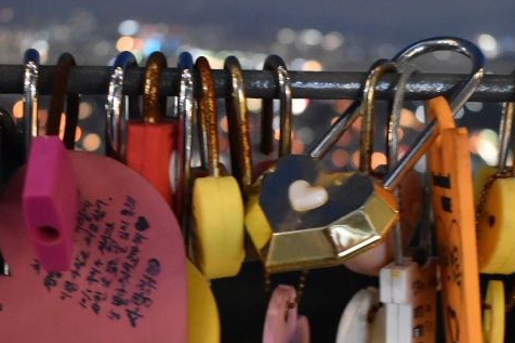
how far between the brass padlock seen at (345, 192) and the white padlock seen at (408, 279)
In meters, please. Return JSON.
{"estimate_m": 0.045}
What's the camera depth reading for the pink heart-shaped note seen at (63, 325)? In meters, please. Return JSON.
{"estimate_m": 0.350}
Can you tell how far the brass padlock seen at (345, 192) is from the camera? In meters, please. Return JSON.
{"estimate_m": 0.338}
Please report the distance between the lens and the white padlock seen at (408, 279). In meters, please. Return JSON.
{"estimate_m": 0.369}
